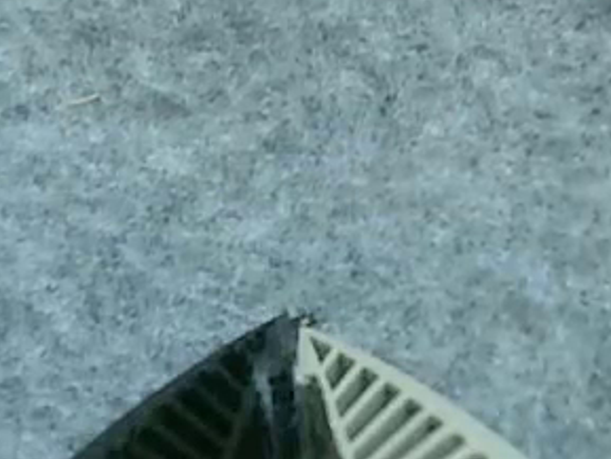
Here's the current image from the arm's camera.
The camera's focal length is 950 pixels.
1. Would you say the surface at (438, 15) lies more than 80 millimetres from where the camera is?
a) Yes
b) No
a)
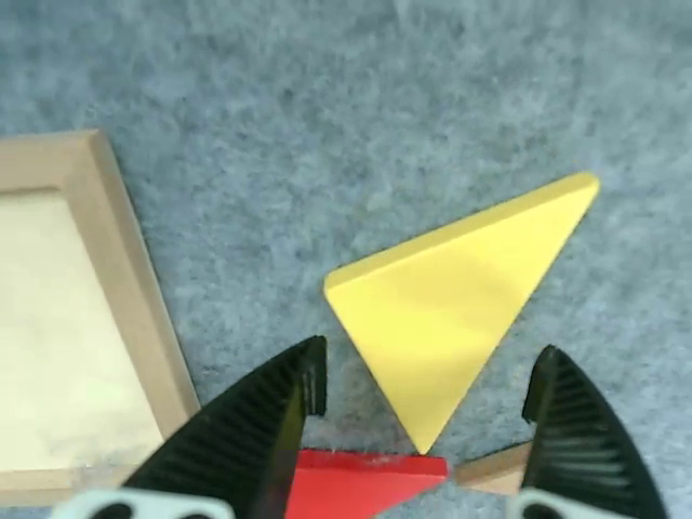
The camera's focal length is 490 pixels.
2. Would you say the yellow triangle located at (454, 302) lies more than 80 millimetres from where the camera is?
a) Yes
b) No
a)
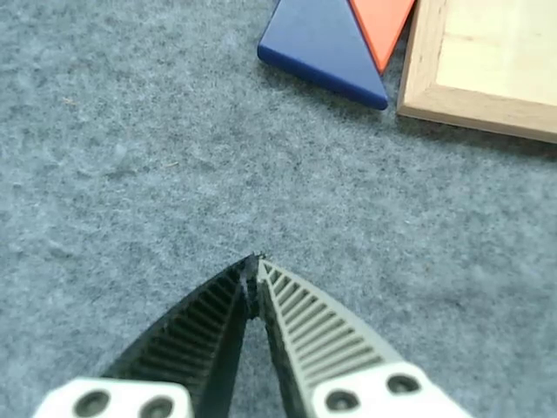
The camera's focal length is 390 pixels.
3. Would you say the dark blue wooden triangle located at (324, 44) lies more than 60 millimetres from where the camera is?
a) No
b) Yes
b)
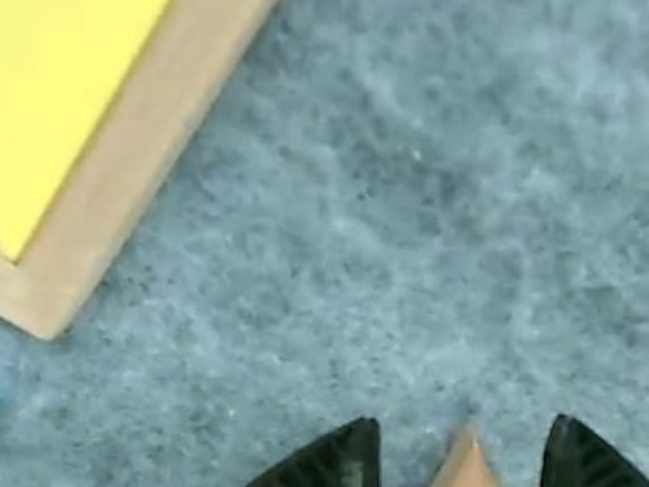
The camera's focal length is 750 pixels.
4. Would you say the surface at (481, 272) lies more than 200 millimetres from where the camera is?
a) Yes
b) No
b)
